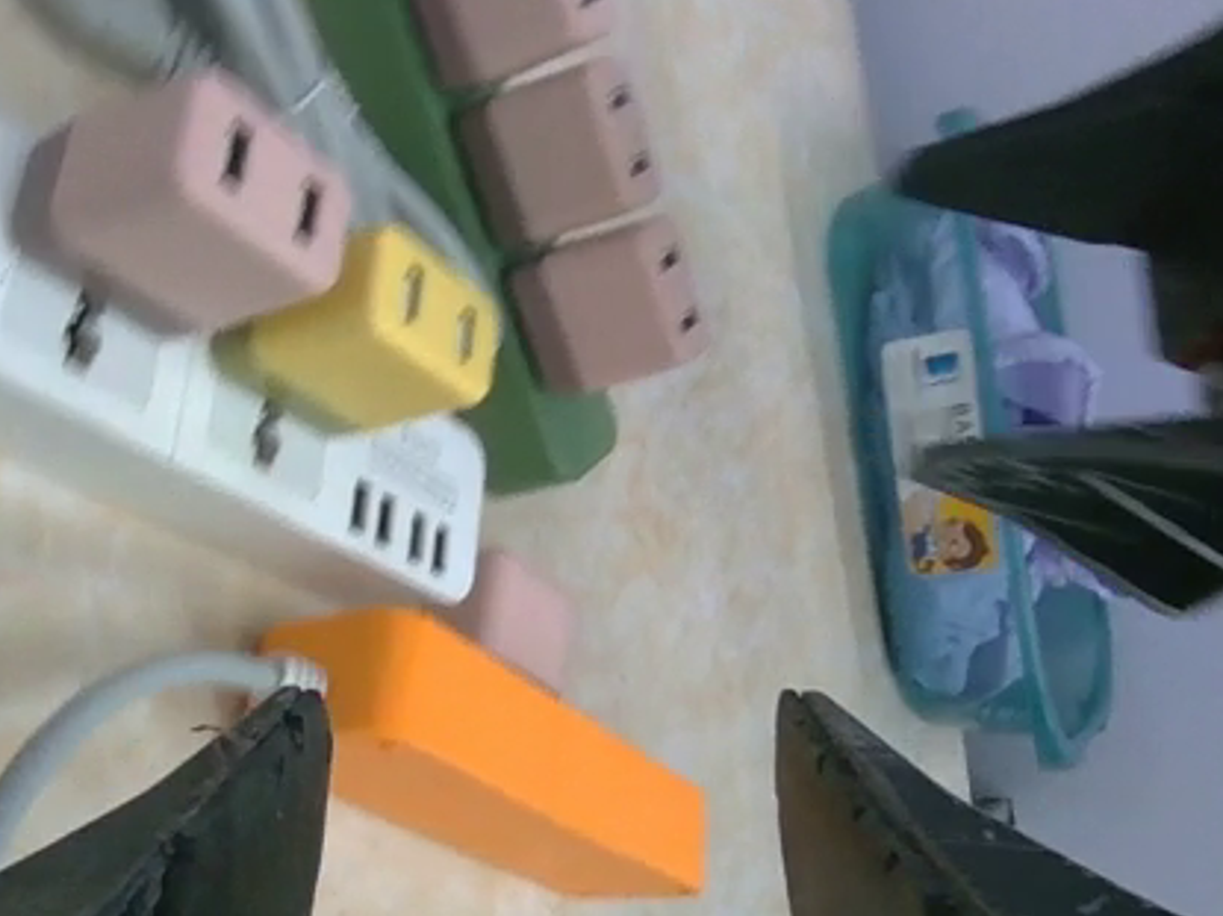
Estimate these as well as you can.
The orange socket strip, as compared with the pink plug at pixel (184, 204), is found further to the right in the image.
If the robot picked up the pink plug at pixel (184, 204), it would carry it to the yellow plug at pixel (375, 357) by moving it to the right in the frame.
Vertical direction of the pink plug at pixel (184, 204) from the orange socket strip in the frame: up
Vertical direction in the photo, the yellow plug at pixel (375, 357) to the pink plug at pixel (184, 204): up.
